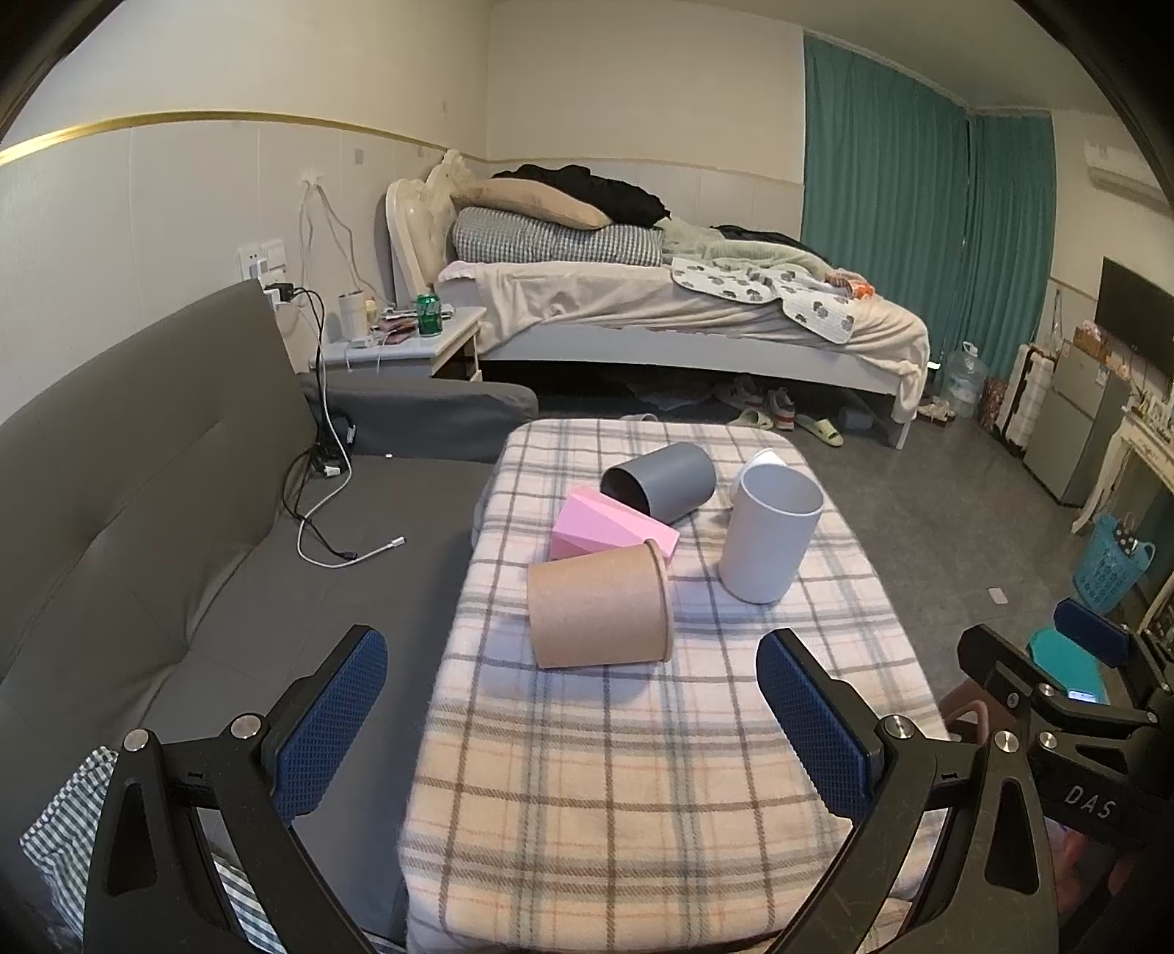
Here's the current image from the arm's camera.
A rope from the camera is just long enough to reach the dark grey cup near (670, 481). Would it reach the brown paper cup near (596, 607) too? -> yes
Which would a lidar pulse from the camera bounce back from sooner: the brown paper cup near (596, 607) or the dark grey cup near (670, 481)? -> the brown paper cup
